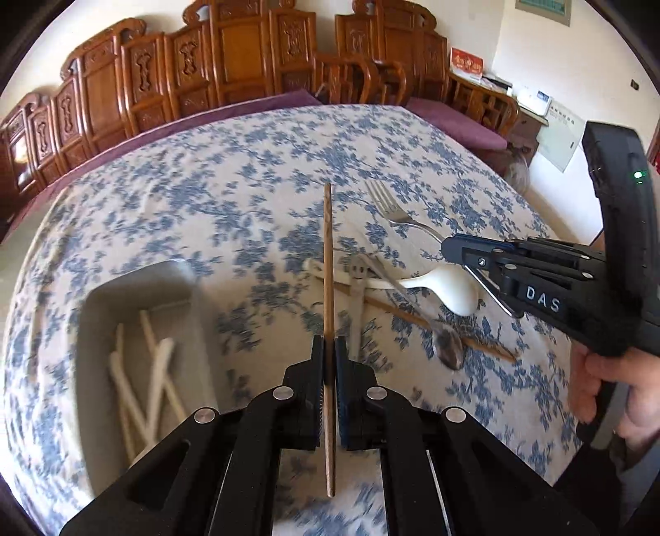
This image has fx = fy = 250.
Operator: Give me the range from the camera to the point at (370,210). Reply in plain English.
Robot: The point at (370,210) sits 28.9 centimetres from the camera.
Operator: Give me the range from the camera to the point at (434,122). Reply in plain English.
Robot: The point at (434,122) sits 76.4 centimetres from the camera.
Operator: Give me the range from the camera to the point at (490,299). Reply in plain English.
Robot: The point at (490,299) sits 22.7 centimetres from the camera.
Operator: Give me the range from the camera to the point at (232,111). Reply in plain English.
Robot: The point at (232,111) sits 80.5 centimetres from the camera.
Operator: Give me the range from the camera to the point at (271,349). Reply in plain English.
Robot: The point at (271,349) sits 18.9 centimetres from the camera.
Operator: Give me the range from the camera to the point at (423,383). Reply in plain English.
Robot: The point at (423,383) sits 17.8 centimetres from the camera.
